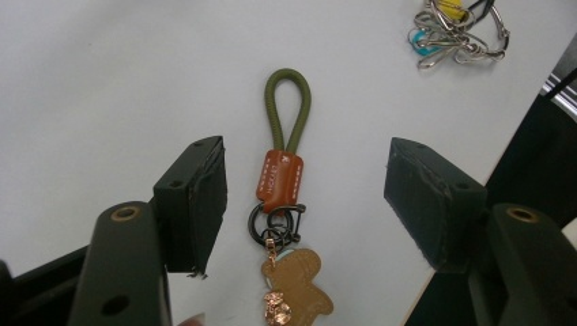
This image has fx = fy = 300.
the keychain near x=283, y=197 z distance from camera: 18.2 cm
the point at x=313, y=27 z distance from camera: 23.2 cm
the point at x=240, y=94 z distance from camera: 20.7 cm
the point at x=383, y=285 z distance from camera: 19.1 cm
the point at x=414, y=23 z distance from camera: 25.1 cm
